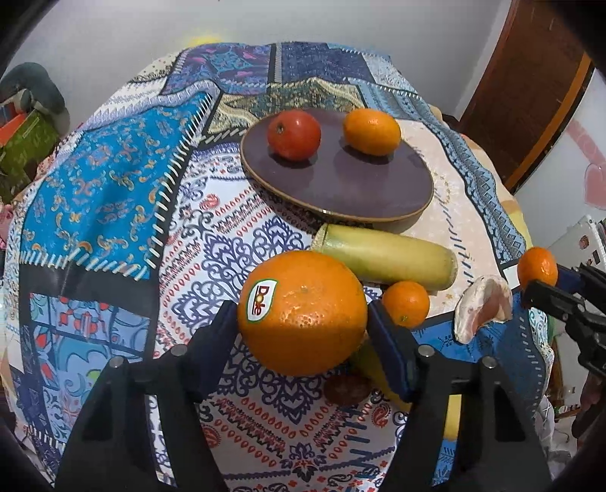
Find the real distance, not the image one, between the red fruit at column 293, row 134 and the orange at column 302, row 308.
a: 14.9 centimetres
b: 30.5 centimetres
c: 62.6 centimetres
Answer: a
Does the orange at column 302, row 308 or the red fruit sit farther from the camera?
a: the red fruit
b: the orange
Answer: a
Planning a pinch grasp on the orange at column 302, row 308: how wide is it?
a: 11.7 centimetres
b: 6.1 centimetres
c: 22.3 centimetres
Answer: b
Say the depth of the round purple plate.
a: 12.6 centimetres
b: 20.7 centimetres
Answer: b
